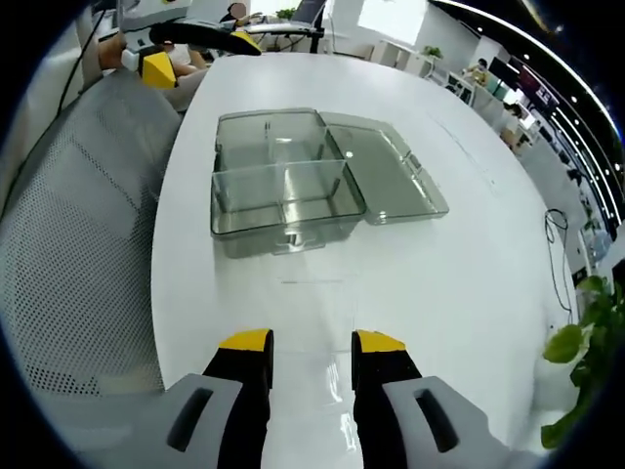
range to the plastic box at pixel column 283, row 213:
19.6 cm.
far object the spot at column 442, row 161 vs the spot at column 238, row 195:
The spot at column 442, row 161.
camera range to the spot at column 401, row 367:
6.7 cm.
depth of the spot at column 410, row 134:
32.0 cm.
